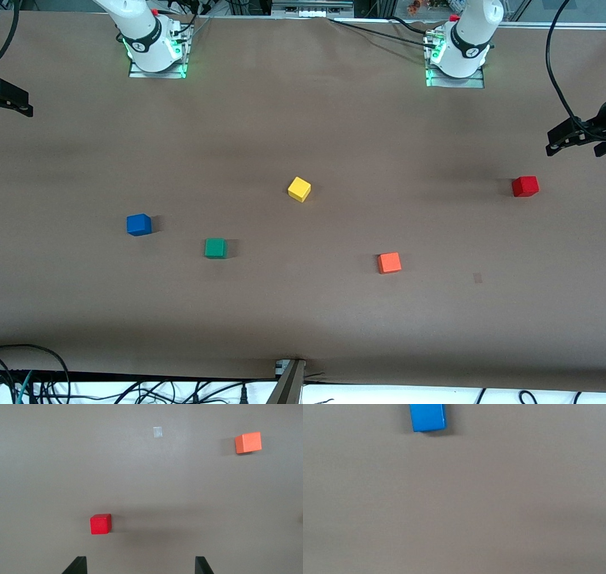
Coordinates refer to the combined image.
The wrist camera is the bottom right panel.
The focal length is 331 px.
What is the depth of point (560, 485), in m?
0.585
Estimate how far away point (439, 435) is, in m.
0.555
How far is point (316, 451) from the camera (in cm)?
55.9
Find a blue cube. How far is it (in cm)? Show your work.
Position in the image: (426, 413)
Edges: (410, 415), (445, 412)
Span in the image = sqrt((445 - 410)**2 + (415 - 412)**2) = 35 px
Physical span ~ 5.3 cm
Distance = focal length * physical span / span in the image = 331 * 5.3 / 35 = 50.1 cm
